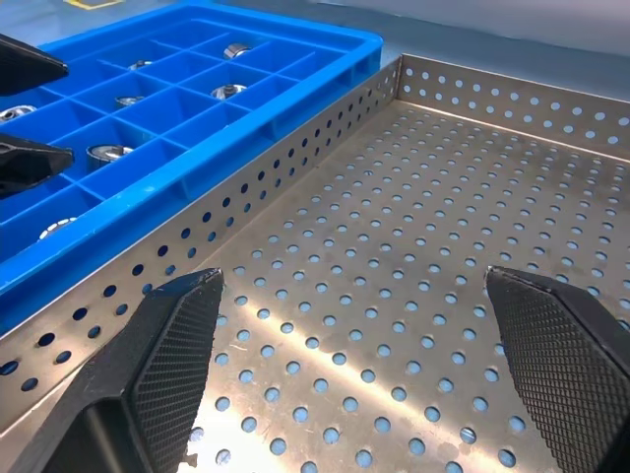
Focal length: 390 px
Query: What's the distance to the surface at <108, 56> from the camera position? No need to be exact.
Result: The surface at <108, 56> sits about 0.37 metres away.
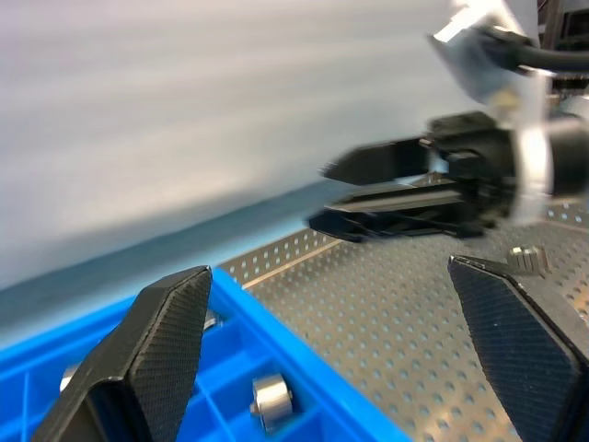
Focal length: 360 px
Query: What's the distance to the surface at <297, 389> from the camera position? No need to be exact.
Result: The surface at <297, 389> sits about 0.24 metres away.
